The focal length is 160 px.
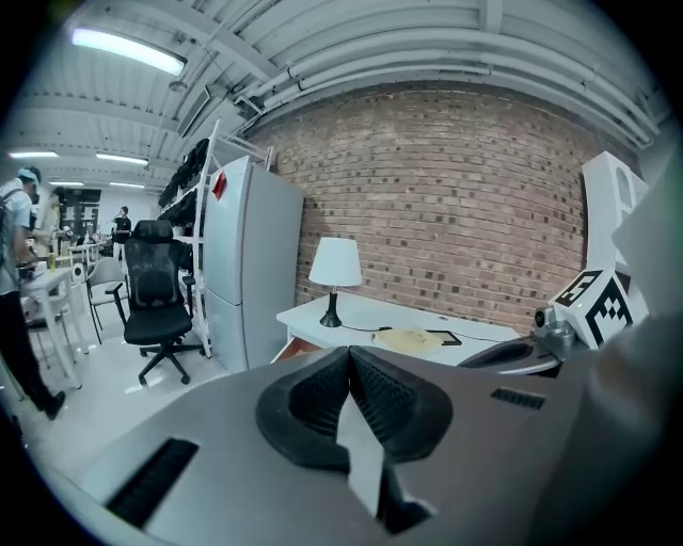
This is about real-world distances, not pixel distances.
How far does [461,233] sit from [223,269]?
56.92 inches

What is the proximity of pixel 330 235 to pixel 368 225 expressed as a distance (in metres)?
0.30

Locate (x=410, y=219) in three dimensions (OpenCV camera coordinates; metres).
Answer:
(0.420, -0.333, 0.954)

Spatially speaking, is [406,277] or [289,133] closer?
[406,277]

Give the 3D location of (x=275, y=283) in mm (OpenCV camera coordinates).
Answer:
(-489, 84, 1102)

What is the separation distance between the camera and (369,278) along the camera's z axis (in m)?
1.10

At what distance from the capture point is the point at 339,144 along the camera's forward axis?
1093 mm

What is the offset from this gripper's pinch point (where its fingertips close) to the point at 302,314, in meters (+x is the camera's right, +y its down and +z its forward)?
(-0.206, 0.151, 0.633)

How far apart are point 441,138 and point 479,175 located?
0.36m

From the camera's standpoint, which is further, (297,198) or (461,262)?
(297,198)

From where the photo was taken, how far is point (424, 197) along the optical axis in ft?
2.96

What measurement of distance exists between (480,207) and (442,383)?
1.14m

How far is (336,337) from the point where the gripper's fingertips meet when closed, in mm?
515

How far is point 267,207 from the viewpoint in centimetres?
90.8

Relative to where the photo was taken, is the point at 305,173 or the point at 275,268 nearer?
the point at 275,268

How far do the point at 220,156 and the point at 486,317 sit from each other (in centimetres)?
248.6

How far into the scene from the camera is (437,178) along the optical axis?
853mm

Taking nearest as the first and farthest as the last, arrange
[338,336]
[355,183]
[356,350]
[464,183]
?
[356,350], [338,336], [464,183], [355,183]

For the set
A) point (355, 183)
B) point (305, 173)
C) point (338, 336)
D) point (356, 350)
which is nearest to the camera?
point (356, 350)

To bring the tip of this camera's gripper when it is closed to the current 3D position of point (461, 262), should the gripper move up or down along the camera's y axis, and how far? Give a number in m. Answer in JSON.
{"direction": "up", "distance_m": 0.105}

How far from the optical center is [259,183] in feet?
2.67

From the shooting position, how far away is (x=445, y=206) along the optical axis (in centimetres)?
85.5

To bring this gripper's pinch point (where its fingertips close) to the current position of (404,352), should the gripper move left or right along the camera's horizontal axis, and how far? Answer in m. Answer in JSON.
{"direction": "right", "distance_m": 0.179}

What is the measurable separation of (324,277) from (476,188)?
3.436ft

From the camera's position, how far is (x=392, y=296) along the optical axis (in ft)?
3.44

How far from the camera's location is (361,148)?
102.8cm

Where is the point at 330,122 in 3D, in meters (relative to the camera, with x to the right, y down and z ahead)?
(-0.120, -1.306, 1.104)
